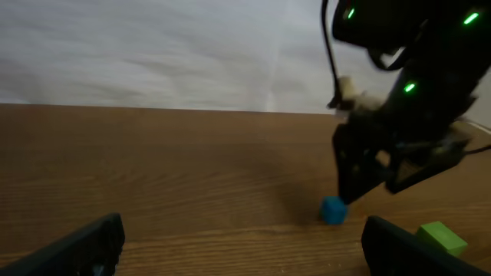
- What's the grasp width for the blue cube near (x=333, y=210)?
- That'd be about 3.8 centimetres.
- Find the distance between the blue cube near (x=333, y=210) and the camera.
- Somewhere near 35.0 centimetres.
